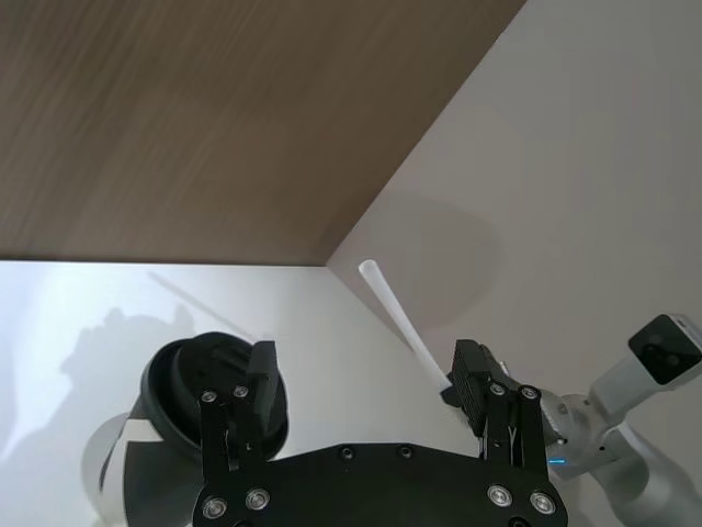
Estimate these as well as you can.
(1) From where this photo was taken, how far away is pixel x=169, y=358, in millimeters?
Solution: Roughly 251 millimeters.
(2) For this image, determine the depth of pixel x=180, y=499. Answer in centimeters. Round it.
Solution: Roughly 23 centimeters.
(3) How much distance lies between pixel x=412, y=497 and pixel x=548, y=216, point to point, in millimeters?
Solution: Roughly 678 millimeters.
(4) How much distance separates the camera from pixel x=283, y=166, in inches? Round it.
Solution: Roughly 21 inches.
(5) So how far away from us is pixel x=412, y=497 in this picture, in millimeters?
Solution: Roughly 114 millimeters.
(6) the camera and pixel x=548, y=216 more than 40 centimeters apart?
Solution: Yes.
